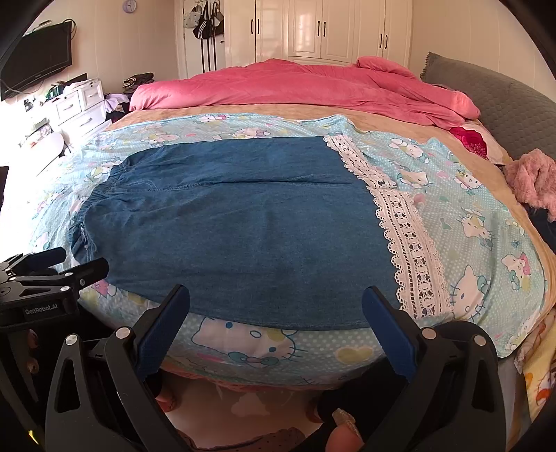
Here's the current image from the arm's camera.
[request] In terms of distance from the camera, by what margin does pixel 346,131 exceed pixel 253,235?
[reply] approx. 23.1 cm
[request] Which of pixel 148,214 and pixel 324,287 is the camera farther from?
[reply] pixel 148,214
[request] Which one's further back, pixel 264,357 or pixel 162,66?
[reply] pixel 162,66
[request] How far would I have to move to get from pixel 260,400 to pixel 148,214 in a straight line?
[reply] approx. 54.7 cm
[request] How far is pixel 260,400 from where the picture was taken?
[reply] approx. 44.9 cm
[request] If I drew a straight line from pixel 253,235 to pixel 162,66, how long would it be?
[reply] approx. 337.1 cm
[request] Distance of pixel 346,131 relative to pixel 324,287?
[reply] approx. 42.0 cm
